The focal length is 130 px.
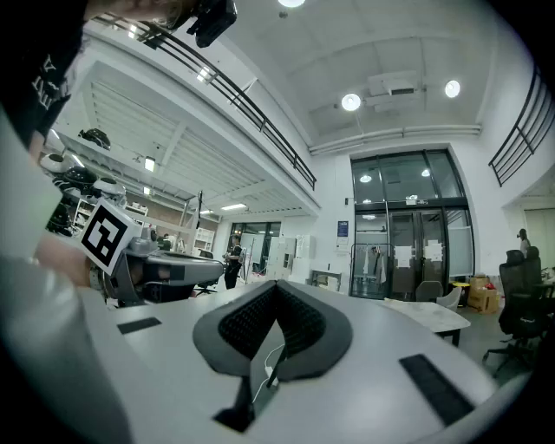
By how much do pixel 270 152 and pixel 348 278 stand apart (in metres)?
3.47

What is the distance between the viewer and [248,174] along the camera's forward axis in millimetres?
2880

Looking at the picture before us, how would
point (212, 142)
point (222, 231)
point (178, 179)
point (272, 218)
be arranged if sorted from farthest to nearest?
point (222, 231), point (272, 218), point (178, 179), point (212, 142)

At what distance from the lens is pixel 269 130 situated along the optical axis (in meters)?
2.53

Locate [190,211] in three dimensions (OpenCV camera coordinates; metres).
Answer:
(-4.406, -0.378, 5.921)

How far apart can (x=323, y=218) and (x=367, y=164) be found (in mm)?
2515

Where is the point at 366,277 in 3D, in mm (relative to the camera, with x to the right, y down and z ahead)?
(2404, 1604, 2956)

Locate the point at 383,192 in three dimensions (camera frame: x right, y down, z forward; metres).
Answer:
(3.220, -0.777, 3.284)

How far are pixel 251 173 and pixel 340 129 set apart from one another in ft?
13.83

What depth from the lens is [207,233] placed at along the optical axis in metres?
6.22

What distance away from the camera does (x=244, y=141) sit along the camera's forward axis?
185.0cm

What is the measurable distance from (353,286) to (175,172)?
5.80m

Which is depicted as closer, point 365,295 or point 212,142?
point 212,142

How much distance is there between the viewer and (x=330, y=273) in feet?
9.86

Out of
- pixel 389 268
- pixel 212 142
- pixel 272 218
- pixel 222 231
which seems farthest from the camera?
pixel 222 231

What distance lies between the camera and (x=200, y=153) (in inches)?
88.22

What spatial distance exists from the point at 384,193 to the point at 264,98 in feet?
14.48

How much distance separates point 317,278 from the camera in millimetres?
3264

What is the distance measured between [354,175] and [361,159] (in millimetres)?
745

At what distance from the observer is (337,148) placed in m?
3.97

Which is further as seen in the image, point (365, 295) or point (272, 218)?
point (272, 218)

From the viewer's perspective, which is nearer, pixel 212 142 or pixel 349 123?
pixel 212 142

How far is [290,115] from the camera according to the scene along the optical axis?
11.560 feet
